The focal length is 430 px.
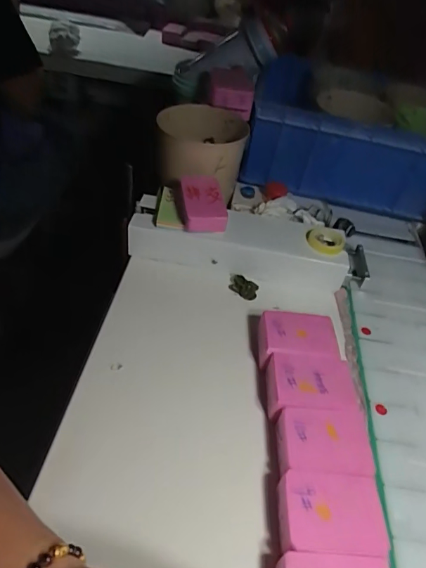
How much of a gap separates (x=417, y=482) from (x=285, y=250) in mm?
258

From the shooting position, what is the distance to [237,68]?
2.065 feet

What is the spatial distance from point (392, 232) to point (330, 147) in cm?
17.4

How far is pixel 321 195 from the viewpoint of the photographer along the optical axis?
654mm

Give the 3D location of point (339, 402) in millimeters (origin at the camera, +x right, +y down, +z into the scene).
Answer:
(107, 100, 360)

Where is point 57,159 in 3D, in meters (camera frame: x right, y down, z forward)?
(-0.389, -0.313, 1.069)

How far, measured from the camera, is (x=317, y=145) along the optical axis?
590 mm

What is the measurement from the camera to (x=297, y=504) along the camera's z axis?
299 millimetres

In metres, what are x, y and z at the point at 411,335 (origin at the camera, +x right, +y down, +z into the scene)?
(0.216, 0.056, 0.463)

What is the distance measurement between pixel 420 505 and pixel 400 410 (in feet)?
0.277

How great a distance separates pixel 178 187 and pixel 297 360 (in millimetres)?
258

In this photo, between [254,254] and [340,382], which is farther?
[254,254]

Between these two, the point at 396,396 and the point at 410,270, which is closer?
the point at 396,396

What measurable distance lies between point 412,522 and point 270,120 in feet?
1.575

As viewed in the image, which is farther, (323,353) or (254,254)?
(254,254)

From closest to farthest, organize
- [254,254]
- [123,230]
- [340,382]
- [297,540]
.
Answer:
[297,540] < [340,382] < [254,254] < [123,230]

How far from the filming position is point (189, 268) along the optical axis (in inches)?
20.37

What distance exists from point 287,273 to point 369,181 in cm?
23.6

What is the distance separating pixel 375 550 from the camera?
282 millimetres

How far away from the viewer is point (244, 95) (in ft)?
1.805

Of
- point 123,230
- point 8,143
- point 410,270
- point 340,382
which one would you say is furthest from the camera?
point 123,230

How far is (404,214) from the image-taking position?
650mm

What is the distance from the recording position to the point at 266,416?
379 mm
